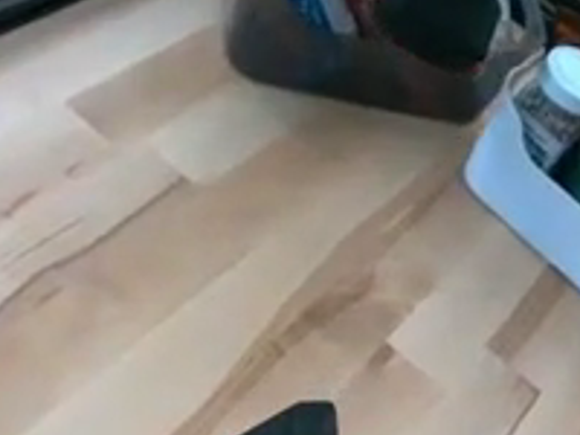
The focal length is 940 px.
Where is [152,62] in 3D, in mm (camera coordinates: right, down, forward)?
(-77, -91, 597)

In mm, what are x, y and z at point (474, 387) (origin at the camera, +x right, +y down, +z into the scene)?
(102, 95, 518)

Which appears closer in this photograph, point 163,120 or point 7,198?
point 7,198

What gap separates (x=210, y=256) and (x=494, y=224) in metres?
0.19

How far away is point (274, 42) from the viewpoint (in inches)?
23.15

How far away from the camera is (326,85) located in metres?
0.61

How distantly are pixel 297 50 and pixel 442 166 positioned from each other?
0.12 metres

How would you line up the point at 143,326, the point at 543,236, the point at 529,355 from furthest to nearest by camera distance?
1. the point at 543,236
2. the point at 529,355
3. the point at 143,326

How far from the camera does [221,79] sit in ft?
1.99

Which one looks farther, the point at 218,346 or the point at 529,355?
the point at 529,355

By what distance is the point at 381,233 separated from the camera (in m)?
0.57

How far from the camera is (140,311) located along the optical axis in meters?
0.49

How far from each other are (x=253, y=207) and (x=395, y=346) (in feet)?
0.37

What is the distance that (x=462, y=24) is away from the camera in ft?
1.62

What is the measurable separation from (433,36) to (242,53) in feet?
0.47

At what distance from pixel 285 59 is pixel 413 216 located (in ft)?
0.40

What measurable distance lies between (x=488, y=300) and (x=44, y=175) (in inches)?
9.94

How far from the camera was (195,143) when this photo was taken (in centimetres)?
56.9

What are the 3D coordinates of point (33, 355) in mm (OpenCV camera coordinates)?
(-114, 64, 465)

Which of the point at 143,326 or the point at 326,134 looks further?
the point at 326,134

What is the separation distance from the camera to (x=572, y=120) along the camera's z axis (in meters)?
0.54

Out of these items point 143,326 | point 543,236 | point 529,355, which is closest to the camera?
point 143,326

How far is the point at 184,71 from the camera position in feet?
1.97
